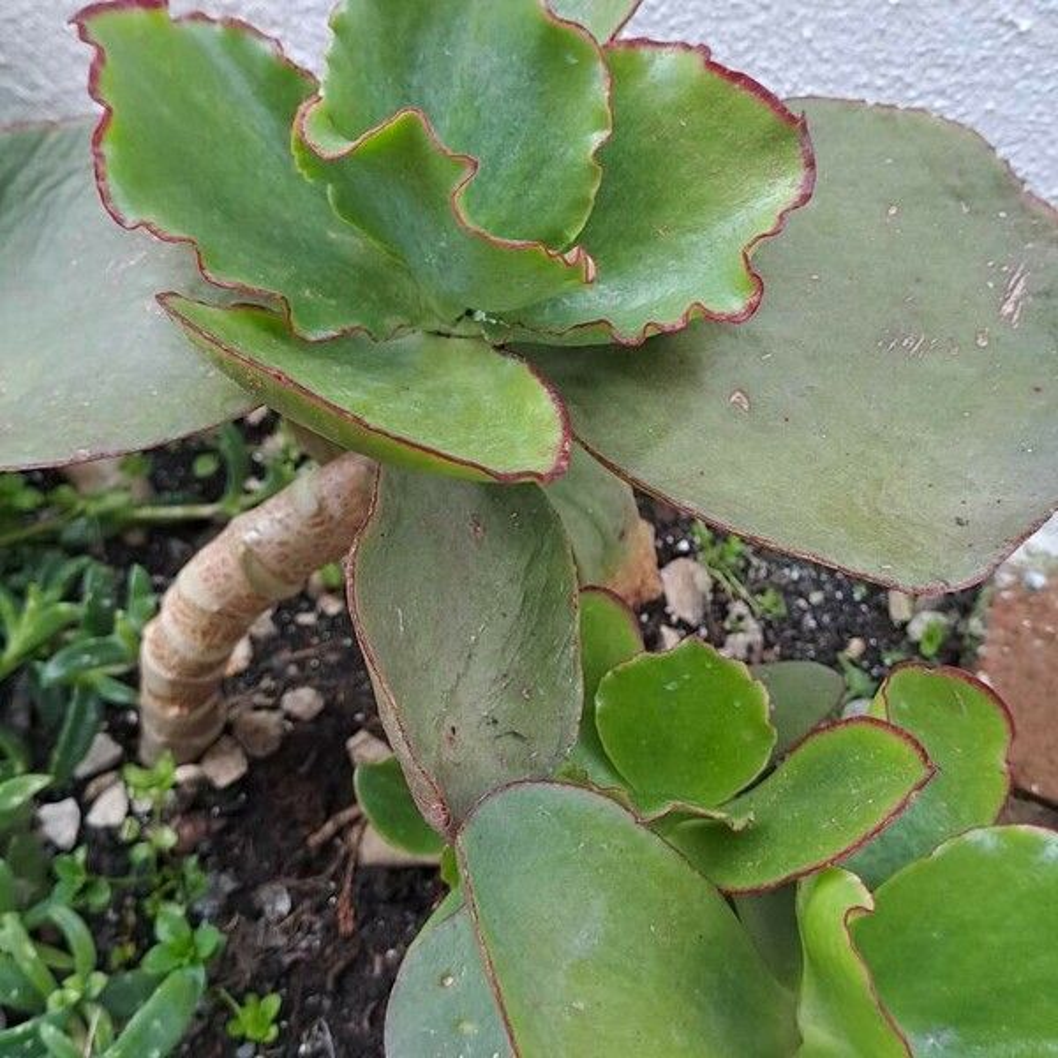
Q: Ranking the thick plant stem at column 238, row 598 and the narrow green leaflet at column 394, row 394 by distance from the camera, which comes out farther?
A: That's the thick plant stem.
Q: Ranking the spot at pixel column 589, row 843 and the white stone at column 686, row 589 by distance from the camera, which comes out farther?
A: the white stone at column 686, row 589
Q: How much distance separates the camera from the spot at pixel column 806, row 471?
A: The depth is 41.2 centimetres.
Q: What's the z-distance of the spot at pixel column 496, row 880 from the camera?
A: Its depth is about 39.1 centimetres.
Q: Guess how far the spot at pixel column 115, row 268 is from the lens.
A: I'd say 43.5 centimetres.
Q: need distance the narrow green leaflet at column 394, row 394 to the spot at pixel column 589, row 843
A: Looks like 10.3 centimetres.
